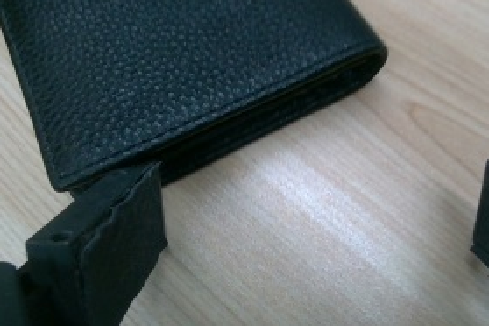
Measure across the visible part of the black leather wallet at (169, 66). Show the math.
Physical size ≈ 10.4 cm
Opposite edges: (14, 66), (381, 66)
Apparent size = 381 - 14 = 367 px
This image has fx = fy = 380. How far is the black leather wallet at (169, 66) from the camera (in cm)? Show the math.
Depth = focal length × physical size / apparent size = 380 × 10.4 / 367 = 10.8 cm
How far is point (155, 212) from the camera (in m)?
0.083
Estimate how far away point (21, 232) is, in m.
0.102
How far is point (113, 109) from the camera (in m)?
0.099
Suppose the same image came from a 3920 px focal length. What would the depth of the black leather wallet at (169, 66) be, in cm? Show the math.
Depth = focal length × physical size / apparent size = 3920 × 10.4 / 367 = 111.1 cm
